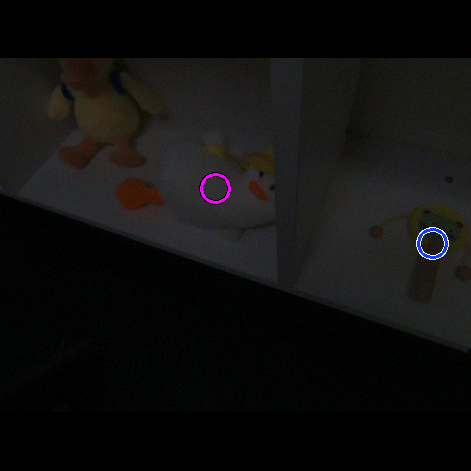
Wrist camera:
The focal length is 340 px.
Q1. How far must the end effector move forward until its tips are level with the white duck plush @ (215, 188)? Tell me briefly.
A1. Around 18.7 cm forward.

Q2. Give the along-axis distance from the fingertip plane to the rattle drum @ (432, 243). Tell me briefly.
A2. 19.2 cm forward.

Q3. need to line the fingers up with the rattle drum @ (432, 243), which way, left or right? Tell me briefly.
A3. For the rattle drum @ (432, 243), it's right.

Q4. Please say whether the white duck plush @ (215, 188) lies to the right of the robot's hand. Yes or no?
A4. No

